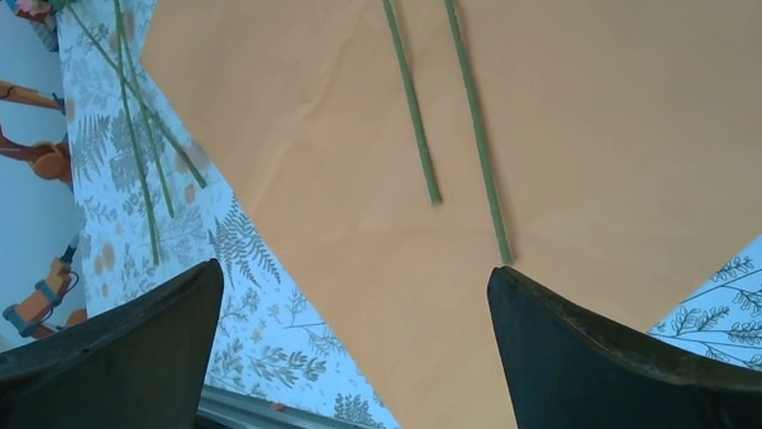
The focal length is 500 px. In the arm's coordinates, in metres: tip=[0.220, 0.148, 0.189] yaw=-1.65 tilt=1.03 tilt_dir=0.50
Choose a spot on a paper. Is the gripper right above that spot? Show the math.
Paper: pixel (612, 23)
Going straight down, the gripper lands at: (567, 232)
Offset right in the picture ≈ 0.020 m
Offset up in the picture ≈ 0.111 m
Picture right, in the arm's axes = (cos(yaw), sin(yaw)) = (cos(-1.65), sin(-1.65)) = (-0.079, -0.997)
Picture up, in the arm's axes = (-sin(yaw), cos(yaw)) = (0.997, -0.079)
Move = offset right × picture right + offset up × picture up = 0.020 × (-0.079, -0.997) + 0.111 × (0.997, -0.079) = (0.109, -0.029) m
Target = tip + move = (0.220, 0.148) + (0.109, -0.029) = (0.329, 0.119) m
Length of the move = √(0.109² + (-0.029)²) = 0.113 m
Lined up (within 0.02 m)? 0.113 ≥ 0.02, so no
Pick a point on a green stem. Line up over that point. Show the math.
Green stem: pixel (479, 124)
Going straight down, the gripper lands at: (567, 232)
Offset right in the picture ≈ -0.054 m
Offset up in the picture ≈ 0.064 m
Picture right, in the arm's axes = (cos(yaw), sin(yaw)) = (cos(-1.65), sin(-1.65)) = (-0.079, -0.997)
Picture up, in the arm's axes = (-sin(yaw), cos(yaw)) = (0.997, -0.079)
Move = offset right × picture right + offset up × picture up = -0.054 × (-0.079, -0.997) + 0.064 × (0.997, -0.079) = (0.068, 0.049) m
Target = tip + move = (0.220, 0.148) + (0.068, 0.049) = (0.288, 0.197) m
Length of the move = √(0.068² + 0.049²) = 0.084 m
Lined up before the move (within 0.02 m)? 0.084 ≥ 0.02, so no
